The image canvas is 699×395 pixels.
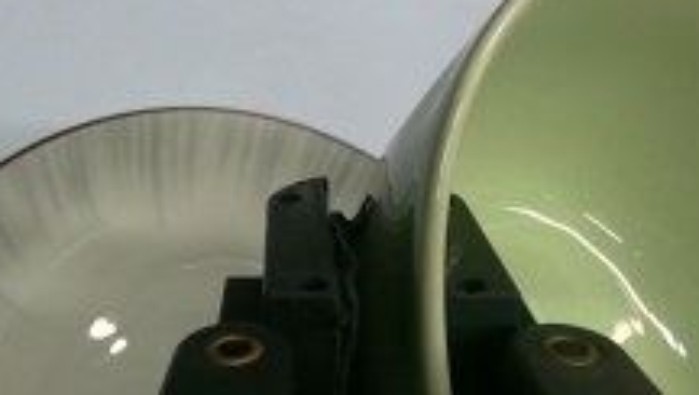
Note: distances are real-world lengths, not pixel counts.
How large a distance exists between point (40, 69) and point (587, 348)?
0.19 meters

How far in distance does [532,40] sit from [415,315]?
8.9 cm

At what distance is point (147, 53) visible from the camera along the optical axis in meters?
0.23

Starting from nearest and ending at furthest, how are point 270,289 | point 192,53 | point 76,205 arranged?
point 270,289 → point 76,205 → point 192,53

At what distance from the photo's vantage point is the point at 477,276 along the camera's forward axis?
8.8 cm

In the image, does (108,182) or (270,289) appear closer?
(270,289)

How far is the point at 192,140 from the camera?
19.4 cm

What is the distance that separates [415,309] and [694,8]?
0.366ft

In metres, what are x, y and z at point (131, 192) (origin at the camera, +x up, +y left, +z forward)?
(0.001, 0.059, 0.186)

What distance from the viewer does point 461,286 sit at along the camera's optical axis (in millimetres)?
87

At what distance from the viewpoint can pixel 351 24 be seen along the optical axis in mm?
294

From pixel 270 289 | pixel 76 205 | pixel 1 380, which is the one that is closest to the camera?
pixel 270 289

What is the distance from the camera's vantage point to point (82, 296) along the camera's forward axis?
0.17 meters

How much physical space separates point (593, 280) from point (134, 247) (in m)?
0.12

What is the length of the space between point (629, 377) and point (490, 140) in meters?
0.11

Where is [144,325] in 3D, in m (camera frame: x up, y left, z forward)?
(-0.034, 0.055, 0.182)

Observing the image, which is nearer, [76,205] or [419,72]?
[76,205]

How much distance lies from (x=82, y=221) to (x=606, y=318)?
138 mm

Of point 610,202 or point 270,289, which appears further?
point 610,202

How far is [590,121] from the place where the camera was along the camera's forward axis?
177mm

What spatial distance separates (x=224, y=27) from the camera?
0.850 ft

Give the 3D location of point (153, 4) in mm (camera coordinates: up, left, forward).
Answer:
(69, 70, 248)

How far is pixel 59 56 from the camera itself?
0.715 feet
